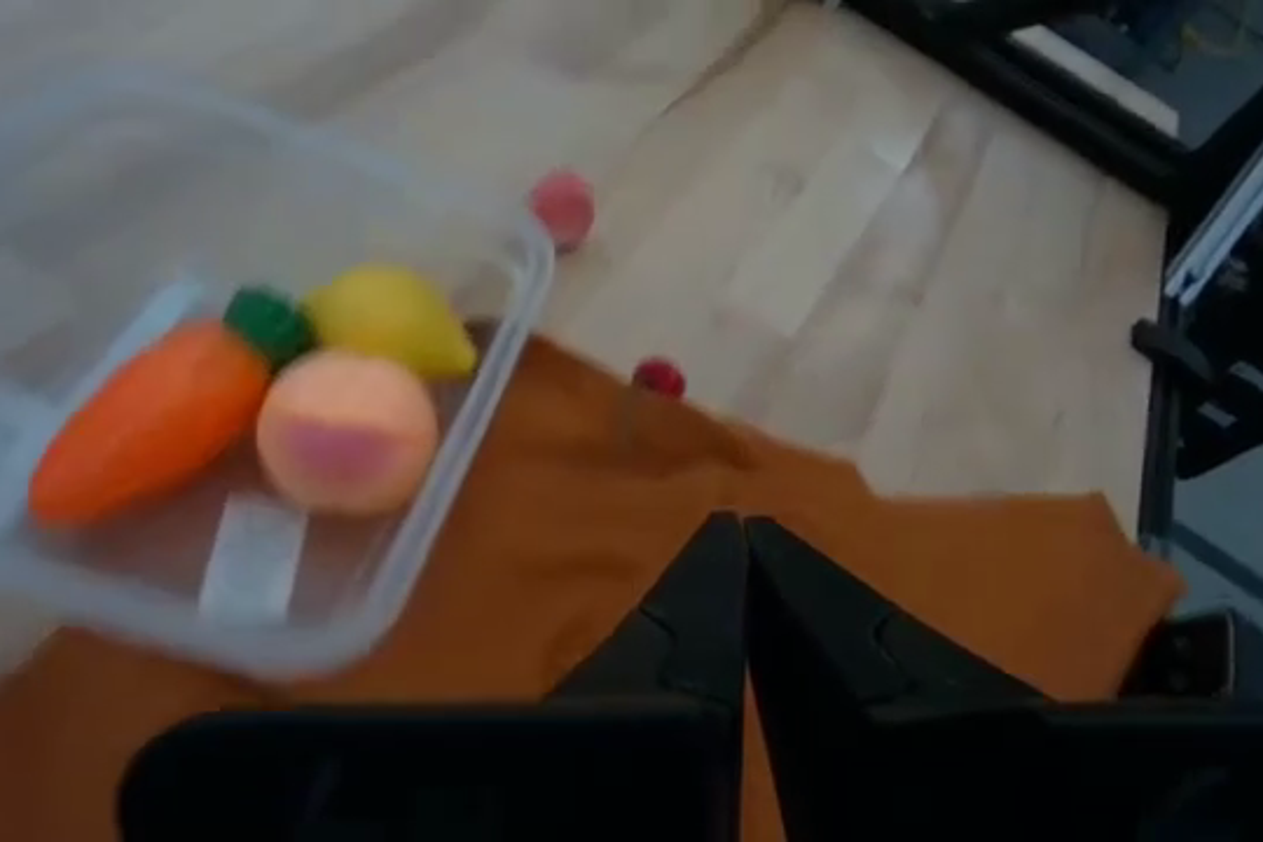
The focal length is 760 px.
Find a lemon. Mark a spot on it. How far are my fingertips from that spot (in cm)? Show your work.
Where the fingertips would meet: pixel (743, 560), depth ≈ 11.0 cm
Lemon: pixel (394, 321), depth ≈ 25.9 cm
Ahead = object depth − fingertip depth = 25.9 − 11.0 = 14.9 cm
Right of the fingertips ≈ -10.6 cm
Down from the fingertips ≈ -5.5 cm
Straight-line distance = √(ahead² + right² + down²) = √(14.9² + (-10.6)² + (-5.5)²) = 19.1 cm
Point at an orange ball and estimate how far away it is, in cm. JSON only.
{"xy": [349, 431], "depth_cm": 22.5}
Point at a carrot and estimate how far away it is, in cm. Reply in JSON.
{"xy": [148, 417], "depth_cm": 21.8}
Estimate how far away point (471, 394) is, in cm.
28.3
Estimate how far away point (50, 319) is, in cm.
26.3
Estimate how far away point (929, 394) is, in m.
0.392
